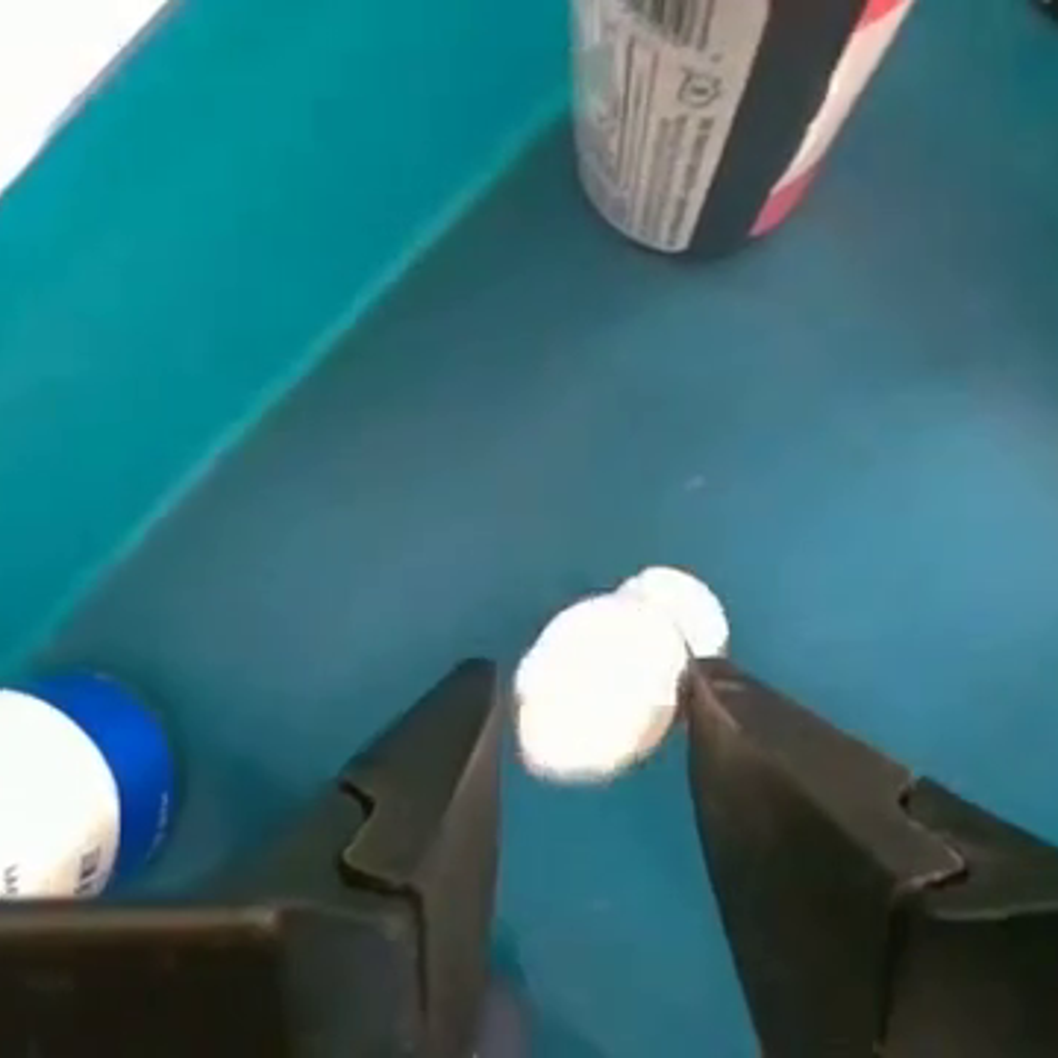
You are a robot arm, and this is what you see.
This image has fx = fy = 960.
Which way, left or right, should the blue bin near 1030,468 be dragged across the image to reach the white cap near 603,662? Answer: Left.
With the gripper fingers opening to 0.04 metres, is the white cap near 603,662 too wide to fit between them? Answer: No.
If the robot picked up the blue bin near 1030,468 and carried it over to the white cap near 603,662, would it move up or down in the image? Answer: Down.
